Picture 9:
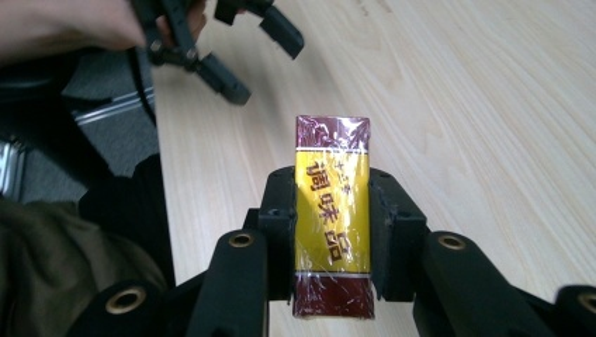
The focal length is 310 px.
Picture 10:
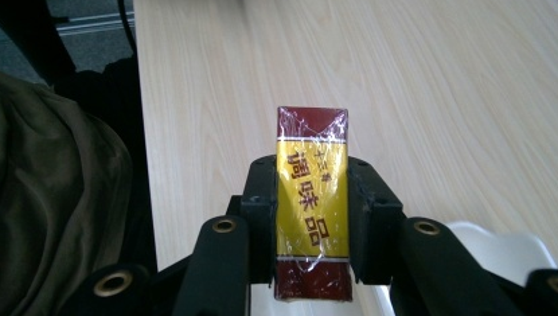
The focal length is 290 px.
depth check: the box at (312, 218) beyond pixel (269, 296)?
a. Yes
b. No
b.
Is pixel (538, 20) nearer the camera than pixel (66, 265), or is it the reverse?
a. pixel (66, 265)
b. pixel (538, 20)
a.
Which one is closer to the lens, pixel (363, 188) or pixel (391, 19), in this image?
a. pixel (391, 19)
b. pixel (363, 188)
b.
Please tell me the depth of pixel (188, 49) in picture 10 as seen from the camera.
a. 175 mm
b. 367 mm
b.
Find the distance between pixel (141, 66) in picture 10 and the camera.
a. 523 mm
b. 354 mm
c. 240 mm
b.
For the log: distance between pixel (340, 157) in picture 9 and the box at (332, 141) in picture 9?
6 mm.
